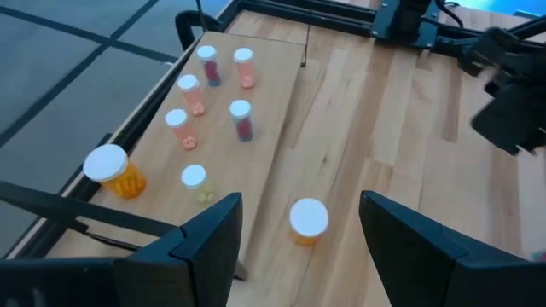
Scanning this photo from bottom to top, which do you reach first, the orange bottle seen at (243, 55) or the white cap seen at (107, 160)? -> The white cap.
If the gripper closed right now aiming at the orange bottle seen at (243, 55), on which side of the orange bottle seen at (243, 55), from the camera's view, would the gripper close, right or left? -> Right.
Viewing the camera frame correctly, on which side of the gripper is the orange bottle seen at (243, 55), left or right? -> Left.
